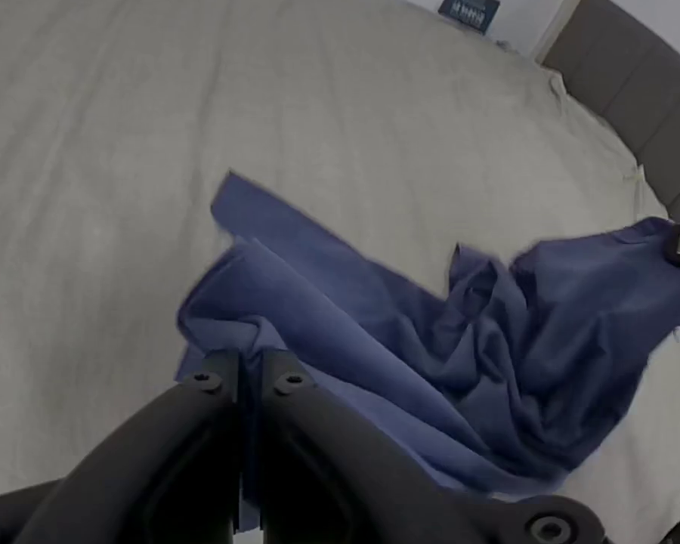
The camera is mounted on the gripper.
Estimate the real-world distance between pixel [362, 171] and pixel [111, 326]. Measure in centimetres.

28.6

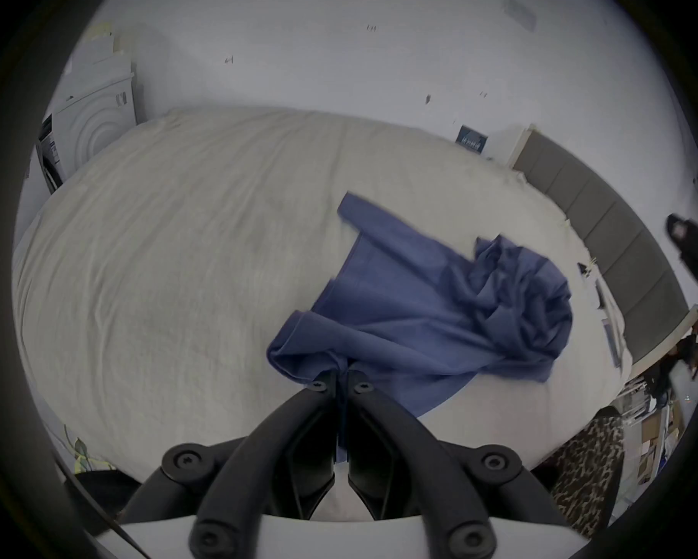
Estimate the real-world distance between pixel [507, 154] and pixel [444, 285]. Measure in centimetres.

127.9

